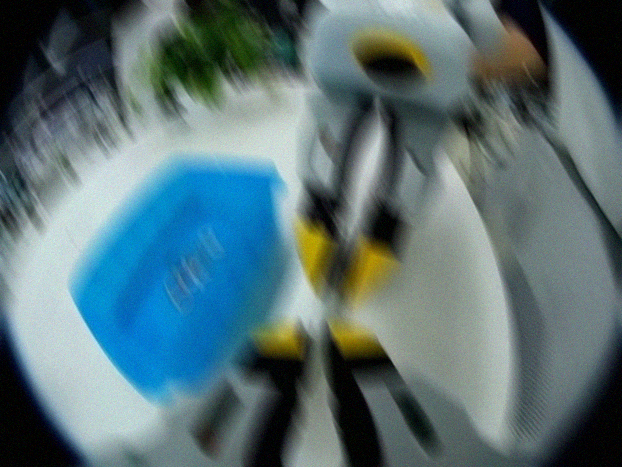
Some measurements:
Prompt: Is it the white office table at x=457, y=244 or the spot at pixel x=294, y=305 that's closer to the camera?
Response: the spot at pixel x=294, y=305

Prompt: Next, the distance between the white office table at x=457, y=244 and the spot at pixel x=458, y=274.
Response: 40 millimetres

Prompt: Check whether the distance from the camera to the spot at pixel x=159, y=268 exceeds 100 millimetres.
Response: yes

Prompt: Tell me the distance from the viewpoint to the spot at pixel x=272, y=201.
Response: 152 millimetres

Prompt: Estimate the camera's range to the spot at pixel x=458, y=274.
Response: 152 millimetres

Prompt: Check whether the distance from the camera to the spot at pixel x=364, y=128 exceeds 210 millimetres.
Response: no

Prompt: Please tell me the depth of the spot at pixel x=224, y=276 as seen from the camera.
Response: 109 millimetres

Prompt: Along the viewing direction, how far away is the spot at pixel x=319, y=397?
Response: 94 millimetres

